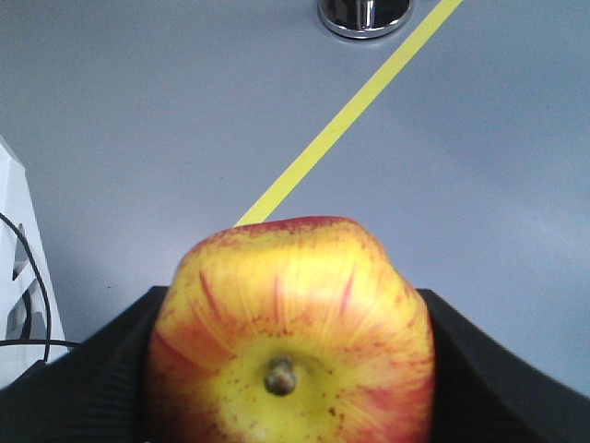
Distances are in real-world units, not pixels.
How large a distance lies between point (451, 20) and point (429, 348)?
1.554 meters

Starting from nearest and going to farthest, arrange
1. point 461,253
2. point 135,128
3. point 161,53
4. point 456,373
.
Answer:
point 456,373
point 461,253
point 135,128
point 161,53

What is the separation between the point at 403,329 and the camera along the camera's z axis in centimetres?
9.3

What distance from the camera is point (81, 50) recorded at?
1.600m

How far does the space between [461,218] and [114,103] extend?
1.121m

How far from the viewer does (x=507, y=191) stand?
1.187 meters

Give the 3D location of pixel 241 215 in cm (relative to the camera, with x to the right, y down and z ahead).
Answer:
(-15.5, 2.9, 125.7)

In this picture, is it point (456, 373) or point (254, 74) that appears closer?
point (456, 373)

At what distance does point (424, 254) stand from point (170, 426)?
3.651ft

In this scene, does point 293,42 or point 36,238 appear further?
point 293,42

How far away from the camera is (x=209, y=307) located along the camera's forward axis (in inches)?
3.58

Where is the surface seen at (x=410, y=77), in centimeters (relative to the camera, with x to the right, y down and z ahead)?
(34.0, -38.7, 138.0)

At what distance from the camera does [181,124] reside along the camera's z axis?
1415 millimetres

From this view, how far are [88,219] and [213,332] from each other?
1352 mm

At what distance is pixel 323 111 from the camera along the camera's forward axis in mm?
1372

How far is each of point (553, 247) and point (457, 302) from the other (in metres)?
0.274

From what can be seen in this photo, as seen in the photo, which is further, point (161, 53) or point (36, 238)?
point (161, 53)

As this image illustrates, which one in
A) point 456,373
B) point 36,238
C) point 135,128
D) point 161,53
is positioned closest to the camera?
point 456,373

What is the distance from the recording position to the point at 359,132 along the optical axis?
1324mm

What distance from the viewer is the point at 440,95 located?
4.388 ft

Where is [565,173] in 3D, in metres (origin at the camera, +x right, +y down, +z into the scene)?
(0.689, -0.080, 1.185)

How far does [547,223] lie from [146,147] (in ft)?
3.721

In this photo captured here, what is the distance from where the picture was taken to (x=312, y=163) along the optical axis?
130.3cm
